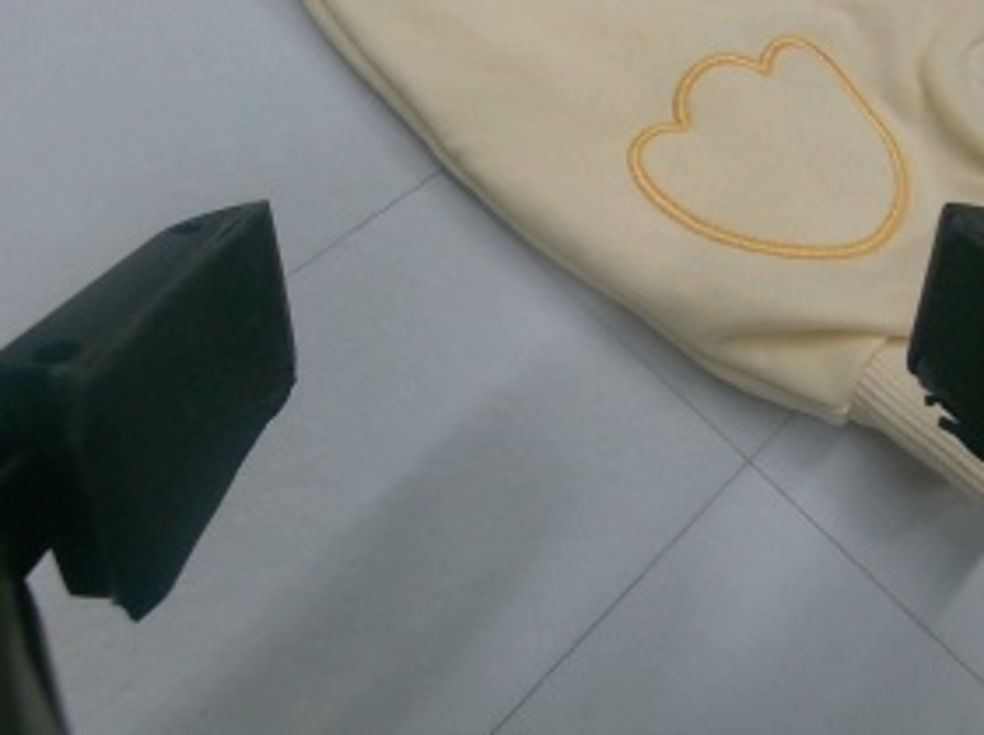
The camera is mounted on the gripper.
Q1. Is the ribbed cuff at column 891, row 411 closer to the image's left edge than to its right edge?
A1. No

Q2. If this image were a map with north pointing up, which of the ribbed cuff or the orange outlined heart at column 863, row 246 would lie further north?
A2. The orange outlined heart

Q3. If objects in the photo were listed from top to bottom, which of the ribbed cuff or the orange outlined heart at column 863, row 246 would come earlier?
A3. The orange outlined heart

Q4. Pushing the yellow fabric at column 702, row 75 rightward: does that bring it nearer the image centre?
A4. No

Q5. Would tapping the yellow fabric at column 702, row 75 from the right move it closer to the middle of the image?
A5. Yes

